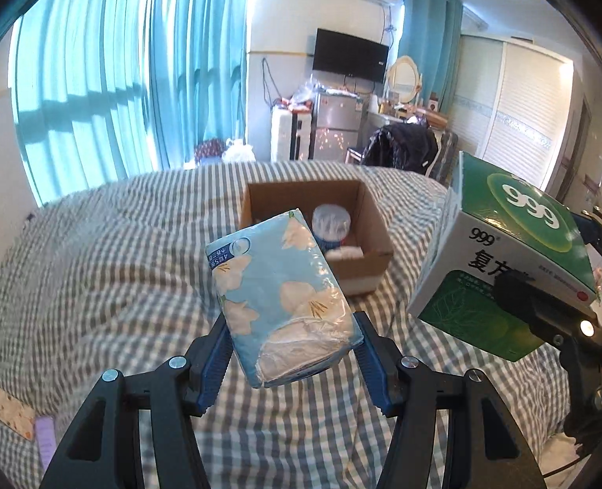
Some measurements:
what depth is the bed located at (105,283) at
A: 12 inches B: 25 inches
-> A
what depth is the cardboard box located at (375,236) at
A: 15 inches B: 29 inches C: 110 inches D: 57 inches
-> A
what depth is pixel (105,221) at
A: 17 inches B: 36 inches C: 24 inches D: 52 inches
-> A
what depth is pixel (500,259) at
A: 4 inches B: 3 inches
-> B
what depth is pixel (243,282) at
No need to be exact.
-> 4 inches
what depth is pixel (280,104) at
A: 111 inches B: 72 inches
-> B
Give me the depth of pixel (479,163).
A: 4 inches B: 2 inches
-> A
